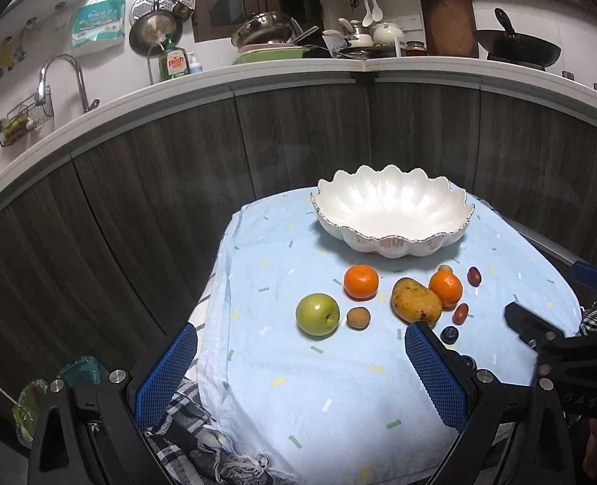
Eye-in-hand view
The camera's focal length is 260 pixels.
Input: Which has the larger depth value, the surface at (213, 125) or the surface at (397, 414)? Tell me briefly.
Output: Farther: the surface at (213, 125)
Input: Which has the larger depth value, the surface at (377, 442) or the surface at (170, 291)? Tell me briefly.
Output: Farther: the surface at (170, 291)
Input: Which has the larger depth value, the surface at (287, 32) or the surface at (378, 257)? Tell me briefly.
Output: Farther: the surface at (287, 32)
